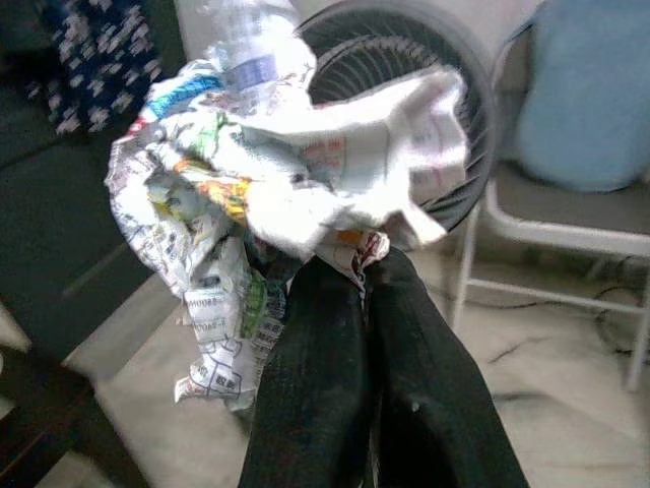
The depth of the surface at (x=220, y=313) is 92 millimetres.
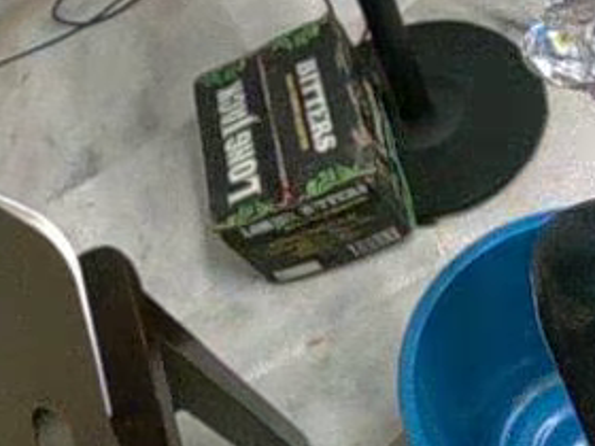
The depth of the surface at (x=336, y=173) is 865 millimetres.
